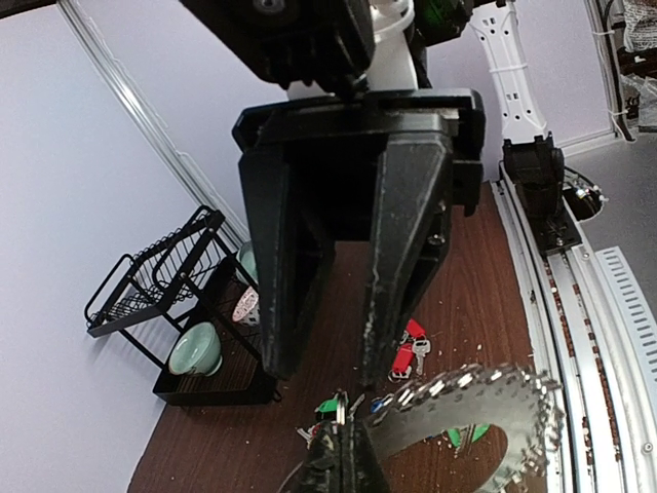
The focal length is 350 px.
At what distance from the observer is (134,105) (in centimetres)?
73.2

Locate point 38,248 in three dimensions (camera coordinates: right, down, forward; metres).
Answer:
(-0.573, -0.017, 0.489)

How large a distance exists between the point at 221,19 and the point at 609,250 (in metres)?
0.520

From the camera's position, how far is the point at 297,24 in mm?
66

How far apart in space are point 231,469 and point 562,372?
47.1 cm

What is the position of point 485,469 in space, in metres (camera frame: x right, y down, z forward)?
(0.150, 0.219, 0.287)

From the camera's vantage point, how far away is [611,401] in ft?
0.855

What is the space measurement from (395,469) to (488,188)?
1.774ft

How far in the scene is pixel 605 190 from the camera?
1.505ft

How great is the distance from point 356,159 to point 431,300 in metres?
0.426

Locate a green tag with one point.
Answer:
[331, 406]

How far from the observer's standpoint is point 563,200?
0.469 meters

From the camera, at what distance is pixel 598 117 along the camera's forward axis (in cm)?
54.0

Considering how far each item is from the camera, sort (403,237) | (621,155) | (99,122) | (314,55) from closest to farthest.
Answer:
(314,55) → (403,237) → (621,155) → (99,122)

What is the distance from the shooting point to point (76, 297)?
1.775 ft

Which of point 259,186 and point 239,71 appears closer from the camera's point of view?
point 259,186

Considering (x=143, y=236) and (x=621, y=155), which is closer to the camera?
(x=621, y=155)

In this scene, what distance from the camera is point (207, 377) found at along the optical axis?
61.2 centimetres
